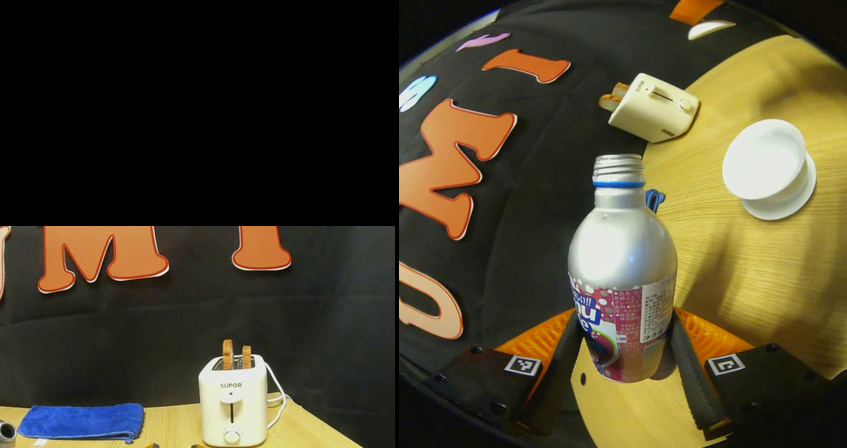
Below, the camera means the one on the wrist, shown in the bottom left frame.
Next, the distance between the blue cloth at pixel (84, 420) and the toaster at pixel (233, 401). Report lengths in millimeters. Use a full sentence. The Euclidean distance from the blue cloth at pixel (84, 420) to the toaster at pixel (233, 401) measures 368 mm.
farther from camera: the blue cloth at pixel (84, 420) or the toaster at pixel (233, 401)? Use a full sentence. For the blue cloth at pixel (84, 420) versus the toaster at pixel (233, 401), the deeper object is the blue cloth.
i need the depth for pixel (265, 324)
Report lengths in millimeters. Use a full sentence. Pixel (265, 324) appears at a camera distance of 568 mm.
